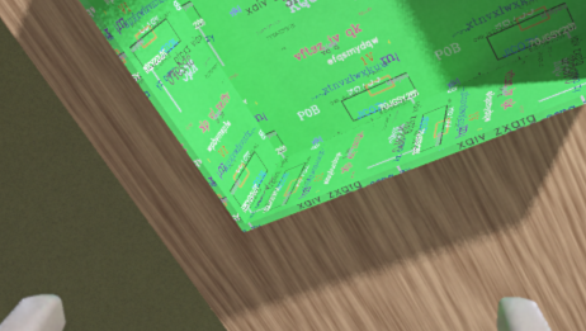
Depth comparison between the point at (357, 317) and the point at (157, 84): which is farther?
point at (357, 317)

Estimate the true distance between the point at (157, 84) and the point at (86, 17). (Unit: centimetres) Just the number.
11.0

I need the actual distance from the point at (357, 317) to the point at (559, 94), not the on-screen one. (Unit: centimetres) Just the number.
27.4

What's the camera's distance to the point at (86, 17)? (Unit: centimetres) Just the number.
48.0

